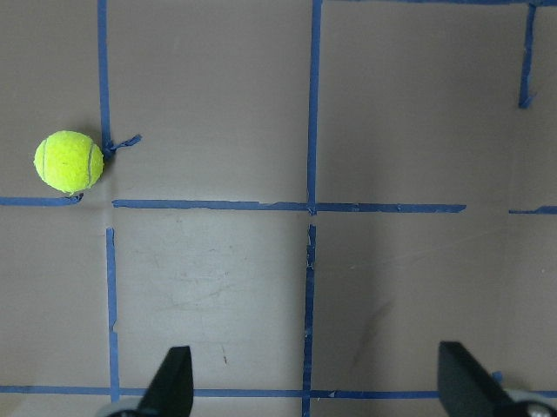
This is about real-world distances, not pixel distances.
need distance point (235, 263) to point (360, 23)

That's roughly 31 centimetres.

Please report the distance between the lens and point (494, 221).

Approximately 49 centimetres.

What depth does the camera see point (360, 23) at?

Close to 46 centimetres.

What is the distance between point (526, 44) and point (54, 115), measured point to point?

They're about 55 centimetres apart.

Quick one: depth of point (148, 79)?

Roughly 46 centimetres.

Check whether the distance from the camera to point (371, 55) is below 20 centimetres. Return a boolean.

False

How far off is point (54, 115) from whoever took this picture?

The camera is 46 centimetres from point (54, 115).

